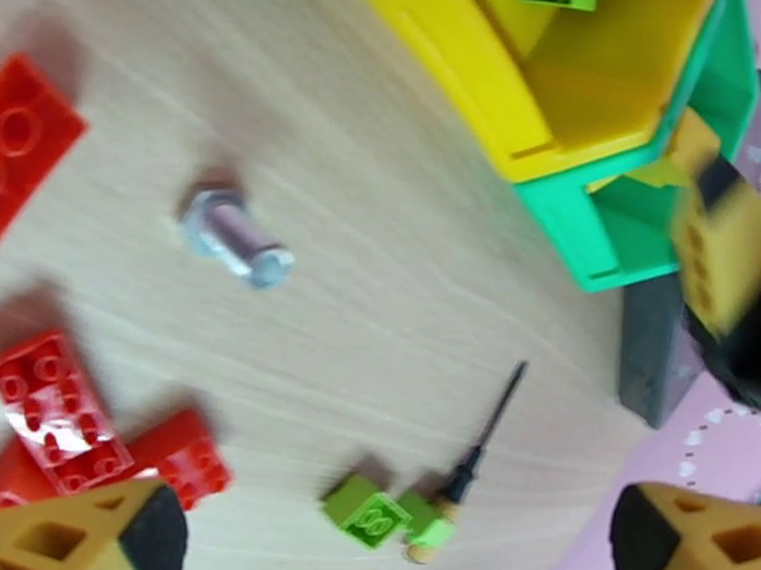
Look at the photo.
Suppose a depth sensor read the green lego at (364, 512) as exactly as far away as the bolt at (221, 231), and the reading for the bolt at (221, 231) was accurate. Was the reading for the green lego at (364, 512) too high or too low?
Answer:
too low
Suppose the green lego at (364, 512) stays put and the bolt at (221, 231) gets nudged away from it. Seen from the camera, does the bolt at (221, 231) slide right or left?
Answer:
left
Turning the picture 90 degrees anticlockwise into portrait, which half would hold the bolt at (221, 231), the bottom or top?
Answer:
bottom
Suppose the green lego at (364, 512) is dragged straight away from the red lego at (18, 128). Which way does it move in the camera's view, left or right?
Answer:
right
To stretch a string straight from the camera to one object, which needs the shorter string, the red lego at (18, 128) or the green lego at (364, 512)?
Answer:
the red lego
